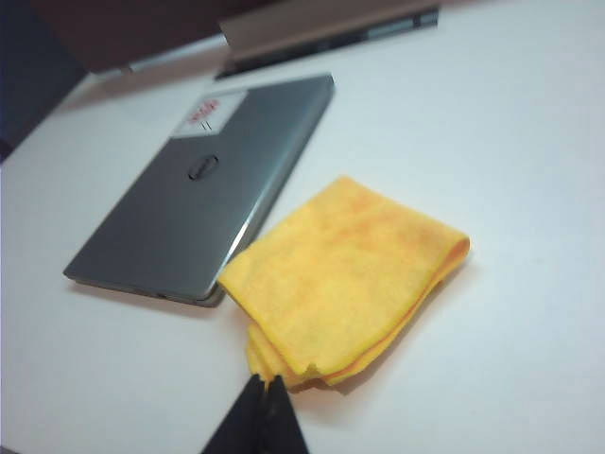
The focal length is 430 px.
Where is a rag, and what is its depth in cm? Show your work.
Pixel: (345, 274)
Opposite edges: (247, 354), (424, 214)
Apparent size = sqrt((424 - 247)^2 + (354 - 214)^2) = 226 px
Actual size ≈ 16.6 cm
Distance from the camera = focal length * actual size / apparent size = 430 * 16.6 / 226 = 31.6 cm
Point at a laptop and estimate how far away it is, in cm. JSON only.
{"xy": [209, 189], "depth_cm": 47.3}
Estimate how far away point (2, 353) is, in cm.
47.7
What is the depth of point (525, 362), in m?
0.250
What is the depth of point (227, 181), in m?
0.468
